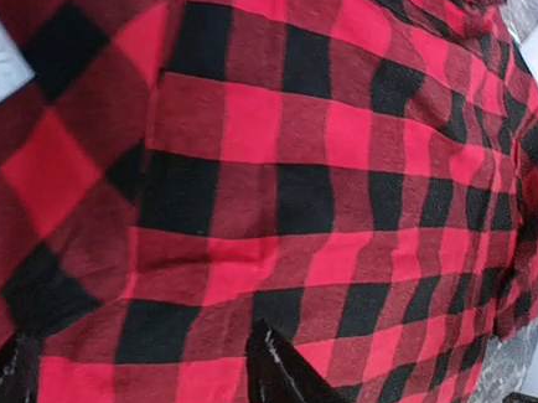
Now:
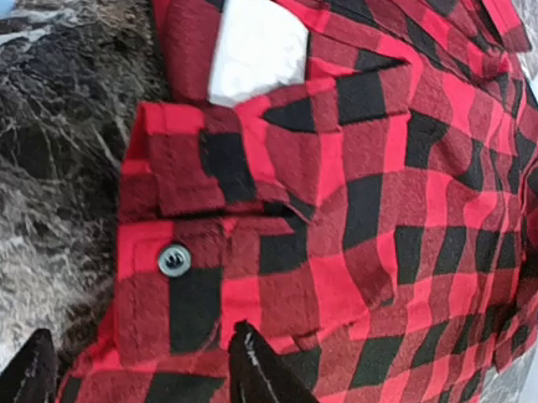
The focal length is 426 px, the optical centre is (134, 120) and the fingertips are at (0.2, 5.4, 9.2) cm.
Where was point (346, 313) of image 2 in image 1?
[325, 252]
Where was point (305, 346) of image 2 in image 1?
[283, 286]
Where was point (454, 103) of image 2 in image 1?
[425, 54]
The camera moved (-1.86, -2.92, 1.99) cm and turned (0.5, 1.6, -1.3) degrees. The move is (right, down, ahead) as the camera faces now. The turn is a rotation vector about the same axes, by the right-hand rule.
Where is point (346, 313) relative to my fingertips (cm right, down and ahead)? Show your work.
Same point in image 1: (325, 252)
Lens distortion: too large to triangulate
Estimated depth ≈ 18.6 cm
Right of the camera ≈ 11.0 cm
Down from the camera ≈ 10.0 cm
Offset = (right, down, depth) − fingertips = (11.0, 10.0, 18.6) − (0.2, 5.4, 9.2) = (10.8, 4.6, 9.4) cm
Is that point where the fingertips would close? no
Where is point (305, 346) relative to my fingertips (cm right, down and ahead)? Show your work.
Same point in image 1: (283, 286)
Lens distortion: too large to triangulate
Estimated depth ≈ 20.5 cm
Right of the camera ≈ 9.7 cm
Down from the camera ≈ 12.8 cm
Offset = (right, down, depth) − fingertips = (9.7, 12.8, 20.5) − (0.2, 5.4, 9.2) = (9.5, 7.4, 11.3) cm
Is that point where the fingertips would close? no
